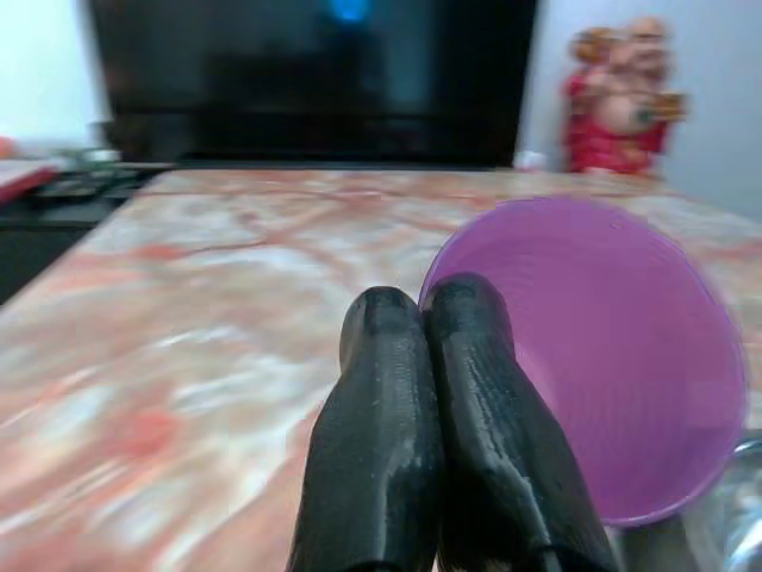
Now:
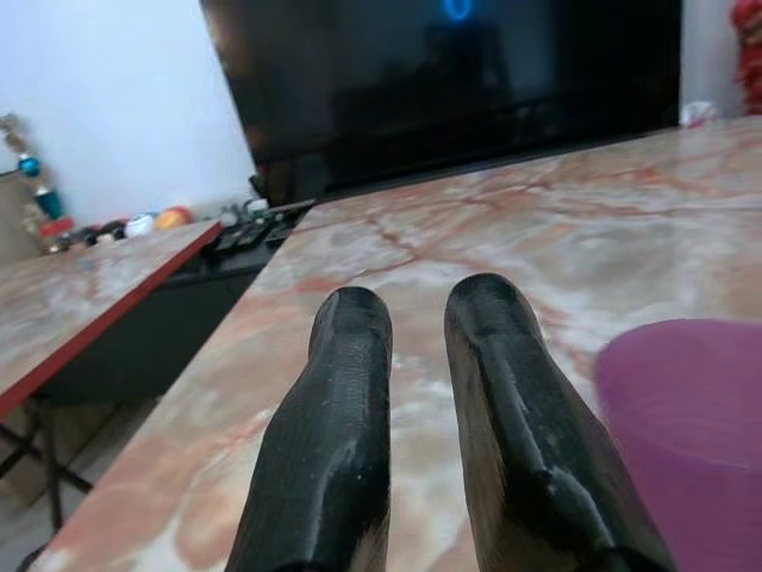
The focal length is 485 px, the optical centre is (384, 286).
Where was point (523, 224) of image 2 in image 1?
[371, 227]
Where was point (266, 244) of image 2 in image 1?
[103, 201]
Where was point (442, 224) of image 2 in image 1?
[297, 213]
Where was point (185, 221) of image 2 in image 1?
[6, 155]
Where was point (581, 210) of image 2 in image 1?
[423, 223]
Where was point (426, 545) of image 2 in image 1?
[233, 496]
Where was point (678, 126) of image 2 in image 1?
[512, 168]
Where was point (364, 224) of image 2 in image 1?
[221, 199]
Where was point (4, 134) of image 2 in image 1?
out of view
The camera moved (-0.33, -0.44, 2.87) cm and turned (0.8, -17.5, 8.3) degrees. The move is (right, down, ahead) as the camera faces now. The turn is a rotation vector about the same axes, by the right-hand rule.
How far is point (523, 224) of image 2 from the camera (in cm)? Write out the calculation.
Same point in image 1: (371, 227)
Lens distortion: small
Without the rotation = (371, 227) rotated by (-0.8, 17.5, -8.3) degrees = (514, 223)
Parallax in x = 514 - 523 = -9 px, too small to triangulate
Depth: about 53.5 cm
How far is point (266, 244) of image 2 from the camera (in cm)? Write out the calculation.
Same point in image 1: (103, 201)
Lens distortion: small
Without the rotation = (103, 201) rotated by (-0.8, 17.5, -8.3) degrees = (268, 244)
Parallax in x = 268 - 266 = 2 px, too small to triangulate
Depth: about 120.6 cm
